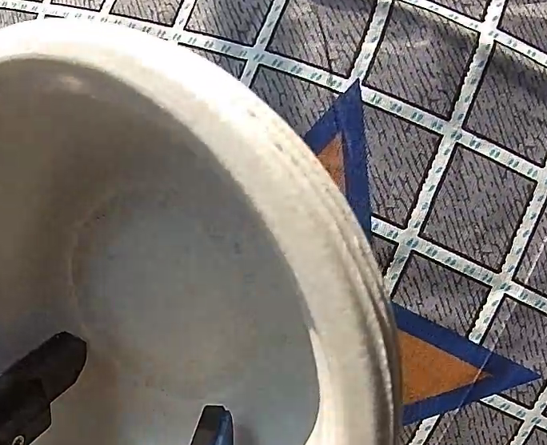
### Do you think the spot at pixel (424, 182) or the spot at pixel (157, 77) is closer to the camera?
The spot at pixel (157, 77) is closer.

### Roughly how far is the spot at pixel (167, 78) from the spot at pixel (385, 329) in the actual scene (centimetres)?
They're about 4.8 cm apart.

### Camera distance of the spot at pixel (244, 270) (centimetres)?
About 11.9 cm from the camera.

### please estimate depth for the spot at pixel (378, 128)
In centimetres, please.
Close to 17.8 cm.

